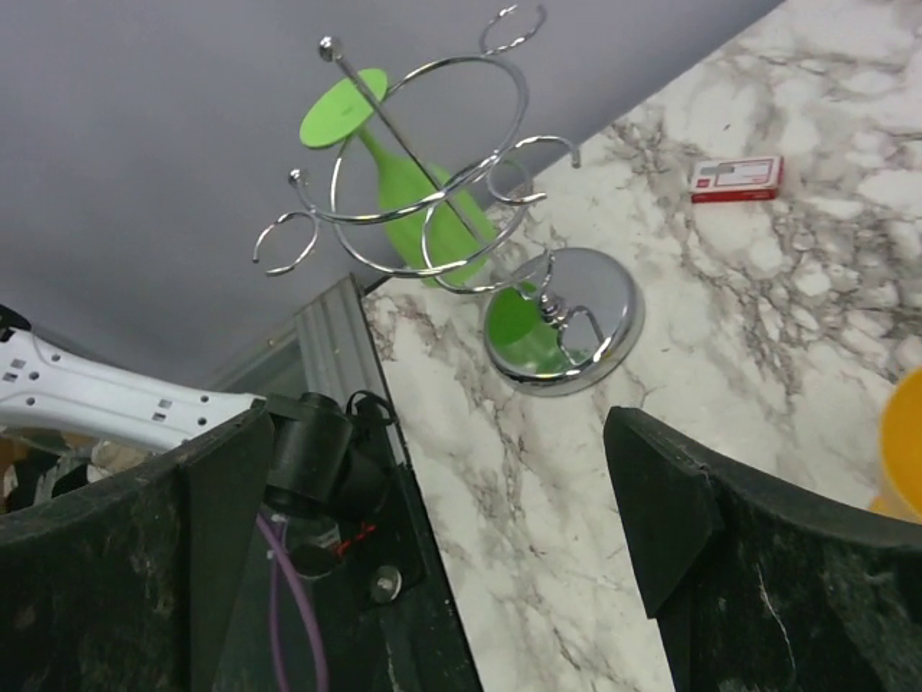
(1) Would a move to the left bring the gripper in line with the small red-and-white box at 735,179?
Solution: No.
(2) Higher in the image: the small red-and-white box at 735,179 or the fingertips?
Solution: The small red-and-white box at 735,179.
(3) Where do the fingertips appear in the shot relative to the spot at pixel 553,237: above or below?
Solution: Below.
